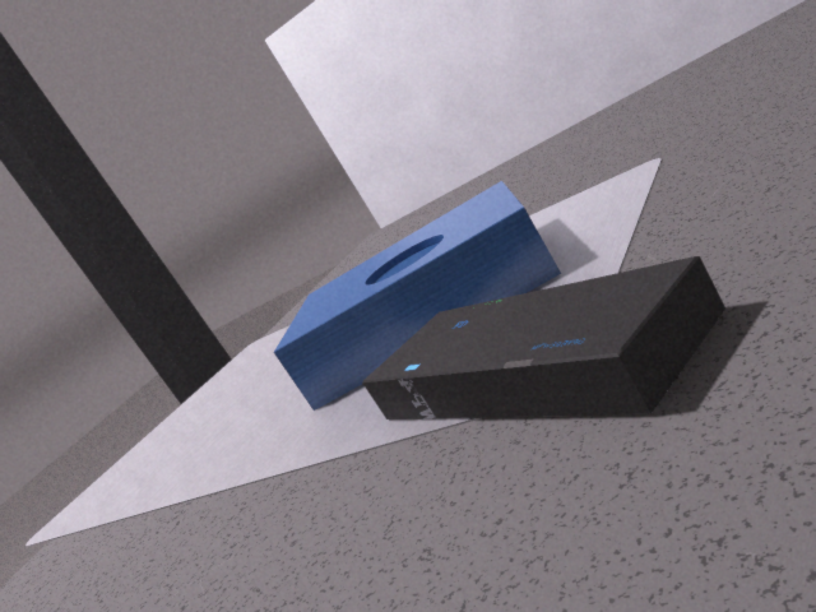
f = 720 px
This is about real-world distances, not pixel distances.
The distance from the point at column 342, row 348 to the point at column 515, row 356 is 15.3 cm.
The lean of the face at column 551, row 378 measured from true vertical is 0°.
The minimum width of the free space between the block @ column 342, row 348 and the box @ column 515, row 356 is 2.8 cm.
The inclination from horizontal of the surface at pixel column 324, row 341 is 90°.
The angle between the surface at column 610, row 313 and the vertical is 90°.
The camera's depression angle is 13°.
